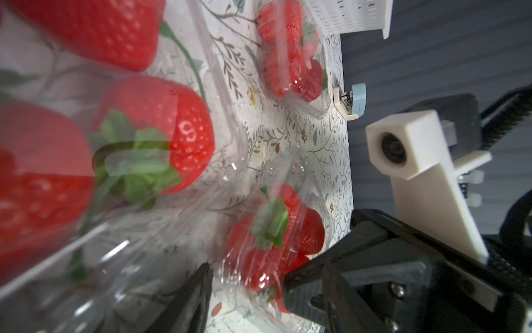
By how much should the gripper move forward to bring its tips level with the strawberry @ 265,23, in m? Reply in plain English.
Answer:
The along-axis distance from the fingertips to the strawberry @ 265,23 works out to 0.133 meters.
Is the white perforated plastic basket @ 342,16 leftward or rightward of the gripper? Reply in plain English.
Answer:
The lateral correction needed for the white perforated plastic basket @ 342,16 is to the right.
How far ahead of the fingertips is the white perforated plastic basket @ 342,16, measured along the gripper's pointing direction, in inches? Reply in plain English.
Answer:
Projected onto the approach axis, the distance from the fingertips to the white perforated plastic basket @ 342,16 comes to 11.3 inches.
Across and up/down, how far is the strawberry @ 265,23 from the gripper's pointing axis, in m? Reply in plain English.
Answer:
The sideways and vertical offset from the gripper's axis to the strawberry @ 265,23 is 0.001 meters to the left and 0.118 meters up.
